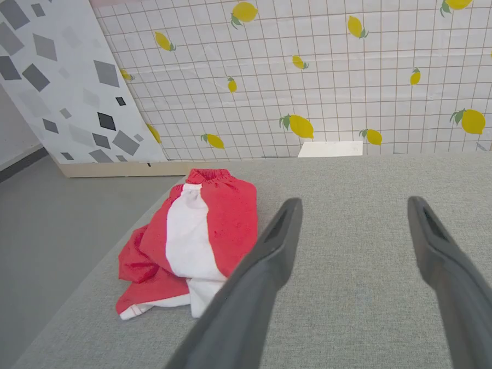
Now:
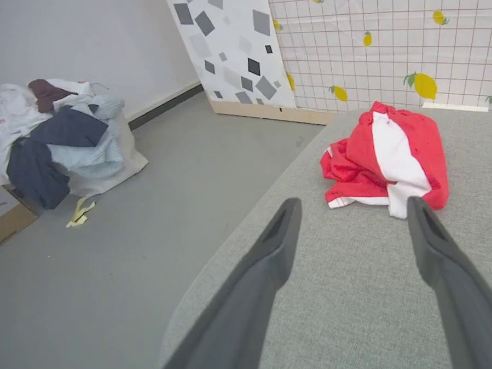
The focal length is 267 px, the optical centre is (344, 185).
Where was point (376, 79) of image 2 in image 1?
[250, 124]
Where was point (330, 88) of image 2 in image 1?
[203, 136]
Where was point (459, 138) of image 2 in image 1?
[297, 195]
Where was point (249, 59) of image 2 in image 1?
[99, 114]
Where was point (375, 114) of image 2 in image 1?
[186, 188]
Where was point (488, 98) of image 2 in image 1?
[361, 132]
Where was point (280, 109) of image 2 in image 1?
[148, 164]
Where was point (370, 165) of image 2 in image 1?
[161, 260]
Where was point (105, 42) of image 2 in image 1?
out of view
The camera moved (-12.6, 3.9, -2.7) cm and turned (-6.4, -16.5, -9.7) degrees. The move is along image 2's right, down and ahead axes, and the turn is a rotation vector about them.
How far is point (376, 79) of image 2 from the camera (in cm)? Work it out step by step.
Match in image 1: (250, 124)
Lens distortion: small
Without the rotation = (250, 124) rotated by (6.4, 16.5, 9.7) degrees = (342, 87)
Disparity in x = 342 - 376 = -34 px
Pixels from centre = 342 - 344 = -2 px
Depth = (focal length * move right - pixels from centre * move ahead) / disparity = (267 * (-12.6) - (-2) * (-2.7)) / (-34) = (-3364.2 - 5.4) / (-34) = -3369.6 / (-34) = 99.1 cm
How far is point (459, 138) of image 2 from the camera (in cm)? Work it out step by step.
Match in image 1: (297, 195)
Lens distortion: small
Without the rotation = (297, 195) rotated by (6.4, 16.5, 9.7) degrees = (376, 164)
Disparity in x = 376 - 459 = -83 px
Pixels from centre = 376 - 344 = 32 px
Depth = (focal length * move right - pixels from centre * move ahead) / disparity = (267 * (-12.6) - 32 * (-2.7)) / (-83) = (-3364.2 - (-86.4)) / (-83) = -3277.8 / (-83) = 39.5 cm
